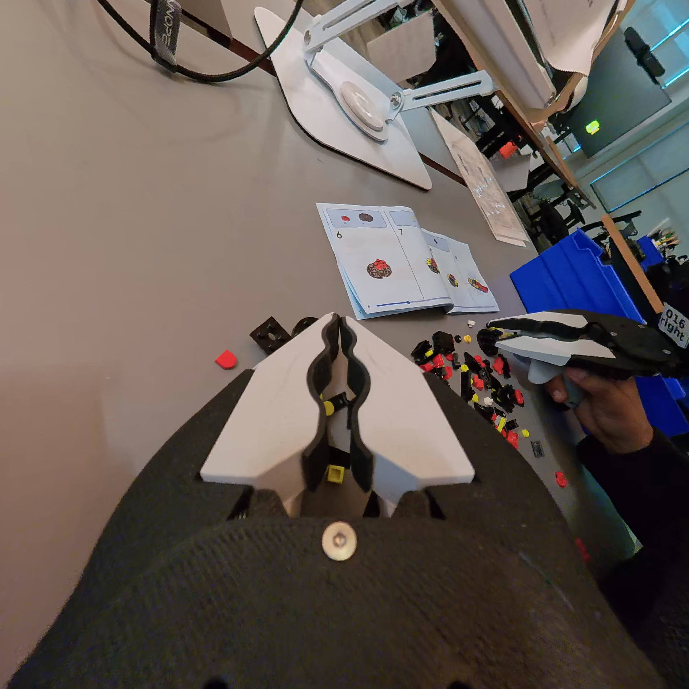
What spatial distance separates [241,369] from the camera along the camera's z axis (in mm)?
144

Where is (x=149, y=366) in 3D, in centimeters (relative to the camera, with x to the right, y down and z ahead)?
(-8.1, 0.9, 12.0)

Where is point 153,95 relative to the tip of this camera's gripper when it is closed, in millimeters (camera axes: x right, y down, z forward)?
(-113, -134, 19)

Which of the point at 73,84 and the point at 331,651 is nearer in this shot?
the point at 331,651

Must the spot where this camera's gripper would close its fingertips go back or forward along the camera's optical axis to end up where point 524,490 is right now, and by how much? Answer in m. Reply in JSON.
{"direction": "back", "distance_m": 0.091}

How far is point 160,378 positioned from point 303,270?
0.110m

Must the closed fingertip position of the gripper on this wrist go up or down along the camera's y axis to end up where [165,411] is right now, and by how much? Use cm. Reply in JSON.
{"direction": "down", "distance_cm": 4.2}

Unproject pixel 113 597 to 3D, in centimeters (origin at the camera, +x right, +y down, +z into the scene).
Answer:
(-3.7, 4.1, 4.7)

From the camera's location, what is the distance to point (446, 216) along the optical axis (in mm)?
398

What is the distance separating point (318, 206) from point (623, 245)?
175.7cm

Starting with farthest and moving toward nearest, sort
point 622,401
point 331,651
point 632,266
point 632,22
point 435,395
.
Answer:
point 632,22 > point 632,266 > point 622,401 > point 435,395 > point 331,651

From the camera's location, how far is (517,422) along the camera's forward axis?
0.990 feet

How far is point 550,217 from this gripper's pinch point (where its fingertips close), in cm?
381.4

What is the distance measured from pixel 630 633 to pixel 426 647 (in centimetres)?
35.9

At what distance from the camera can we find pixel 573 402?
34.5 centimetres

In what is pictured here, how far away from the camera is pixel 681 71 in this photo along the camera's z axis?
4246 millimetres

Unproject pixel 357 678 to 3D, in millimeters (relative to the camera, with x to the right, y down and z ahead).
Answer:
(2, 43, 37)

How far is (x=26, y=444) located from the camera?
3.61 inches

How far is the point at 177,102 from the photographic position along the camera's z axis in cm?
18.2

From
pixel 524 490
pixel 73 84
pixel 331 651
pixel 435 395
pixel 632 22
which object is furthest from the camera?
pixel 632 22

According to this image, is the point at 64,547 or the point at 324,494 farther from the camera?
the point at 324,494

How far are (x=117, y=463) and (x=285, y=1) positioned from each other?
1.625 ft

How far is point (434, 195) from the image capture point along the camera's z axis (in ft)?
1.309

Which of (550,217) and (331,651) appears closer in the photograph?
(331,651)

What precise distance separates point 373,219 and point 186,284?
0.168 metres

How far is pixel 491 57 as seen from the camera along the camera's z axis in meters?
0.235

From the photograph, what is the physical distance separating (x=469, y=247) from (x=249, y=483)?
1.415ft
